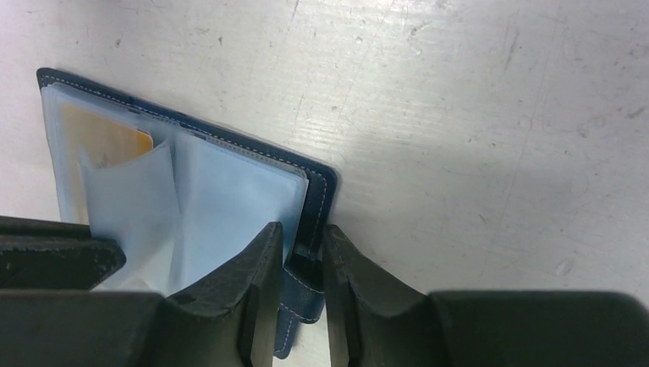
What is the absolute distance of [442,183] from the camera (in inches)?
5.00

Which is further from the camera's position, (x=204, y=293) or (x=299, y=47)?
(x=299, y=47)

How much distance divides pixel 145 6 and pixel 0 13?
98 mm

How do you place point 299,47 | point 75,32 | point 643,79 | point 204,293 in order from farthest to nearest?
point 75,32, point 299,47, point 643,79, point 204,293

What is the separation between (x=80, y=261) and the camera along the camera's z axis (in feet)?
0.44

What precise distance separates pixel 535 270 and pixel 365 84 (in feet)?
0.28

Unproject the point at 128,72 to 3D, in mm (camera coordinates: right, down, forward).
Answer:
(-88, -50, 161)

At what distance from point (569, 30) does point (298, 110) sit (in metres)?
0.09

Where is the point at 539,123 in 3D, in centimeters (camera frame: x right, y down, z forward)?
(6.3, -1.8, 11.0)

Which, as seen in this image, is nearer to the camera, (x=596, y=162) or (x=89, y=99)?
(x=596, y=162)

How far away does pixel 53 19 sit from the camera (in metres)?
0.17

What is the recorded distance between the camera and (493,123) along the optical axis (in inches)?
4.51

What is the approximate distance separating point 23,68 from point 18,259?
0.12m

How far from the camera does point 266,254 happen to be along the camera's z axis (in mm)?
105

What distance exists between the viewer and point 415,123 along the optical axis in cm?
12.3

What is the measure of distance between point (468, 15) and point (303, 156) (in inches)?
2.84

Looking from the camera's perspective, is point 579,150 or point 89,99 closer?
point 579,150

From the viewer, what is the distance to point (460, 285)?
138 mm

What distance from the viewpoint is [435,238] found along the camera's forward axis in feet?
0.44

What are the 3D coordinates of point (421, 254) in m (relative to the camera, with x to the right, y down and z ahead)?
(0.036, 0.027, 0.140)

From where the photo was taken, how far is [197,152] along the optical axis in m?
0.16

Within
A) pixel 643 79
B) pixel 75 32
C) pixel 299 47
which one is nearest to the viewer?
pixel 643 79

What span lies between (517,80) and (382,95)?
0.04 meters
